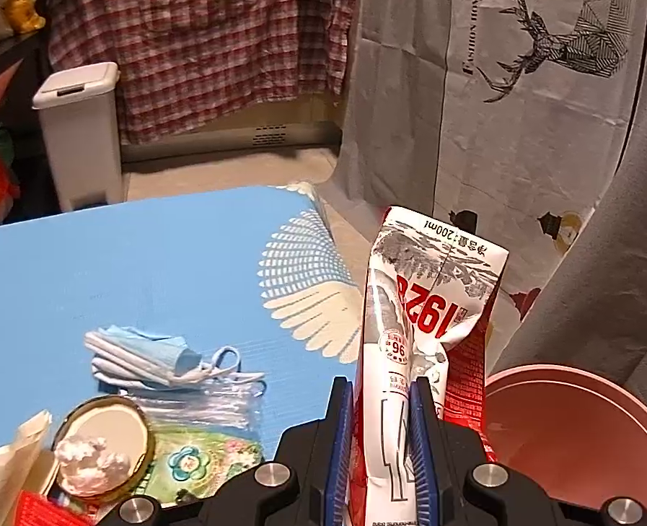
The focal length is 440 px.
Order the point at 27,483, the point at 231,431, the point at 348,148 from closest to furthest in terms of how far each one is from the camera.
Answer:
the point at 27,483 < the point at 231,431 < the point at 348,148

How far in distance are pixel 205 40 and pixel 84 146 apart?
0.412 m

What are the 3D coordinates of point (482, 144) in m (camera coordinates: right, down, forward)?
(0.220, -0.169, 0.580)

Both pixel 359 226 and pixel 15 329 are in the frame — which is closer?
pixel 15 329

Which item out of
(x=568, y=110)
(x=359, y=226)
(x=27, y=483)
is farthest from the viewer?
(x=359, y=226)

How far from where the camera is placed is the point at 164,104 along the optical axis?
3.565 ft

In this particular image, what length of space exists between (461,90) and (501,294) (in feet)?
1.021

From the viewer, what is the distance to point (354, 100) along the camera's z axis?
1087 millimetres

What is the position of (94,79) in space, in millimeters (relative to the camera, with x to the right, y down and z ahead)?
(-521, -403, 833)

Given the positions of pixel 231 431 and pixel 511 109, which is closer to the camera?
pixel 231 431

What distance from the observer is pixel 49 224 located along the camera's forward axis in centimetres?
44.5

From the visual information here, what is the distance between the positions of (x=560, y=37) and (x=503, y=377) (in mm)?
386

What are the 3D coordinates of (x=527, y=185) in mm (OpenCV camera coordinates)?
(264, -105, 531)

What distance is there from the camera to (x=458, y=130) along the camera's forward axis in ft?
2.039

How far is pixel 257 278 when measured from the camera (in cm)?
40.2

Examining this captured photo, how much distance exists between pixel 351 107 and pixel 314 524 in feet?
3.705

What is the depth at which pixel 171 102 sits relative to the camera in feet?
3.567

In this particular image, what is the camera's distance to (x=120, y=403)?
271 mm

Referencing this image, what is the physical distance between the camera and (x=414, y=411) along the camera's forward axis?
10.5 cm

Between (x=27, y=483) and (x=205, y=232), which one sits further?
(x=205, y=232)

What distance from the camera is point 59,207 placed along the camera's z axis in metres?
0.949

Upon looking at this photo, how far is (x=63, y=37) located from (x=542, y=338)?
121.8cm

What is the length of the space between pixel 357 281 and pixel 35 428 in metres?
0.727
